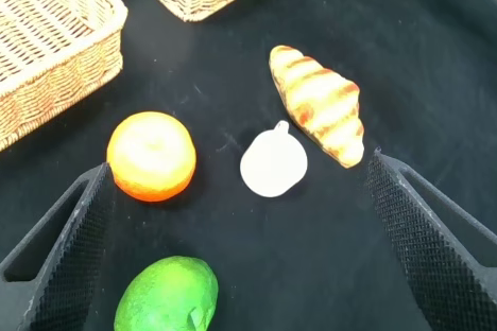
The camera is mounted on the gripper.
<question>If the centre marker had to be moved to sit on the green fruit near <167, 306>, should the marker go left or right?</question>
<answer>left</answer>
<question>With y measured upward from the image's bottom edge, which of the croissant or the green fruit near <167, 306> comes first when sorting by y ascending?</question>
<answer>the green fruit</answer>
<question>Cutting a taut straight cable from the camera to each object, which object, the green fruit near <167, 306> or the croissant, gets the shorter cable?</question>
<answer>the green fruit</answer>
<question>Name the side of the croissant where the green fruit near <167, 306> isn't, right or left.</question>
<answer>right</answer>
